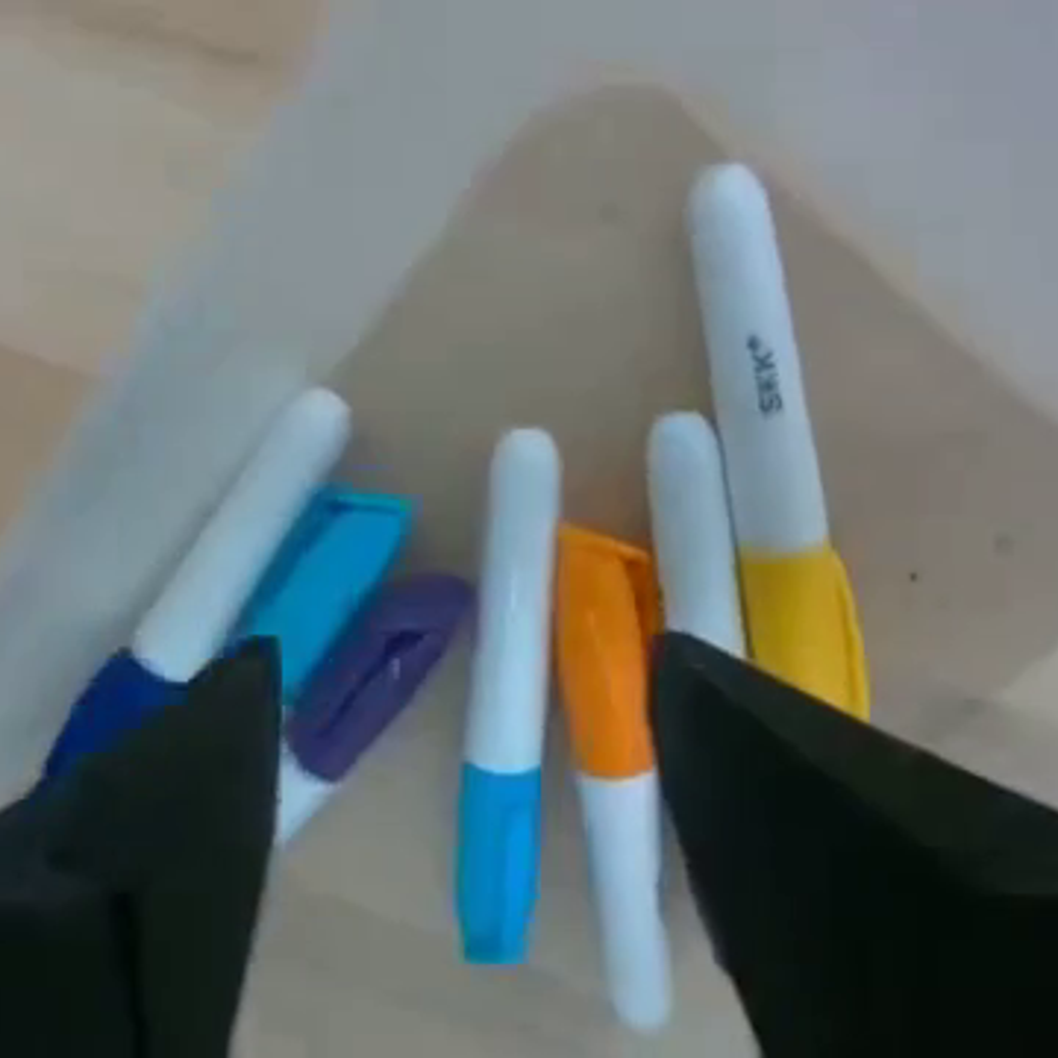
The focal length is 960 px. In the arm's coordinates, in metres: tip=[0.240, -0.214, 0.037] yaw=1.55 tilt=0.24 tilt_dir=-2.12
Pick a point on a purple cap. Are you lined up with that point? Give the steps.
Purple cap: at (395, 642)
Where the gripper would land: (510, 602)
Error right in the picture ≈ -0.016 m
Error up in the picture ≈ -0.007 m
Picture right, in the arm's axes = (cos(yaw), sin(yaw)) = (cos(1.55), sin(1.55)) = (0.021, 1.000)
Picture up, in the arm's axes = (-sin(yaw), cos(yaw)) = (-1.000, 0.021)
Move = error right × picture right + error up × picture up = -0.016 × (0.021, 1.000) + (-0.007) × (-1.000, 0.021) = (0.007, -0.016) m
Goal = tip + move = (0.240, -0.214) + (0.007, -0.016) = (0.247, -0.230) m
Length of the move = √(0.007² + (-0.016)²) = 0.017 m
Lined up (within 0.02 m)? 0.017 < 0.02, so yes
